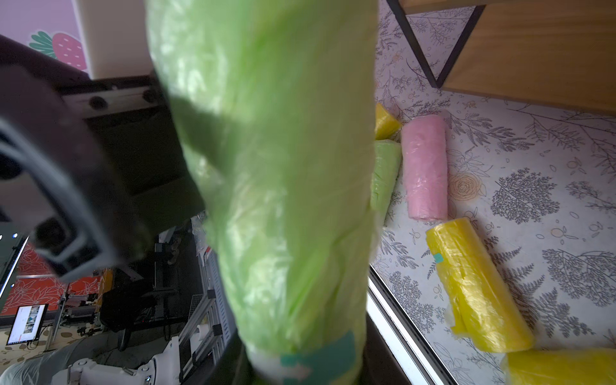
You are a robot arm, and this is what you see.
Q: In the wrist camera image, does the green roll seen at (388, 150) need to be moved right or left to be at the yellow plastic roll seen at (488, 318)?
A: right
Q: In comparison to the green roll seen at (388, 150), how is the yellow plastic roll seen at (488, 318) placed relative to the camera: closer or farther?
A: closer
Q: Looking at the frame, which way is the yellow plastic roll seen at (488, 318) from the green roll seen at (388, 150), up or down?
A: down
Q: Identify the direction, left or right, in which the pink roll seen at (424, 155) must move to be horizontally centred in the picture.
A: left
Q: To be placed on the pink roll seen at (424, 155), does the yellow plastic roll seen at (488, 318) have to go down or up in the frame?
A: up
